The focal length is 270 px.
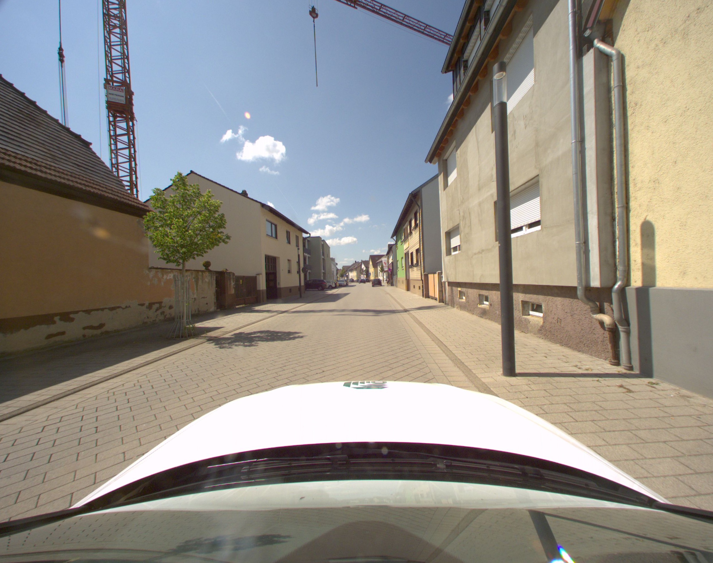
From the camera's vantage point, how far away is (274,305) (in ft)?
54.8

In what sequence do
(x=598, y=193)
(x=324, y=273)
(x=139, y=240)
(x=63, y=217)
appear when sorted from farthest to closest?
(x=324, y=273) > (x=139, y=240) > (x=63, y=217) > (x=598, y=193)

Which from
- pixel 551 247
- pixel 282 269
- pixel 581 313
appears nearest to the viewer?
pixel 581 313

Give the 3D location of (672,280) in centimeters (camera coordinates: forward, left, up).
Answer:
(321, -375, -1)

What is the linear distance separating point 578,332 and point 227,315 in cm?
1210

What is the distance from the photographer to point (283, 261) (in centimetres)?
2445

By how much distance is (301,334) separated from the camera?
725 centimetres

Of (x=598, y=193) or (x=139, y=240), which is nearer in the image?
(x=598, y=193)

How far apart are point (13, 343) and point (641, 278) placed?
12129 millimetres

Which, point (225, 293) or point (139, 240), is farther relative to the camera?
point (225, 293)

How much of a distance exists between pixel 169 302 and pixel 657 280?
1387 cm

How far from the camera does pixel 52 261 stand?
6943mm

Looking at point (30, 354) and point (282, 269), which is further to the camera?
point (282, 269)

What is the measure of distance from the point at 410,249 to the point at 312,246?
34106 millimetres

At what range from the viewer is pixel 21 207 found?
20.9 feet

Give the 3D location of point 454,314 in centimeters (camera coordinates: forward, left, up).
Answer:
(981, -340, -124)

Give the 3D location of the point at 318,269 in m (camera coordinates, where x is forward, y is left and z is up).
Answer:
(54.19, 8.64, 2.12)

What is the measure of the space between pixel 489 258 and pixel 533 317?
2.19 meters

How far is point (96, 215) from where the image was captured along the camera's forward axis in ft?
26.7

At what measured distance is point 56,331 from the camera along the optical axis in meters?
6.97

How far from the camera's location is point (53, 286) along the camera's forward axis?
6946mm

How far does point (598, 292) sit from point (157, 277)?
13.1 metres

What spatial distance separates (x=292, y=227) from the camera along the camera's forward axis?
2747cm
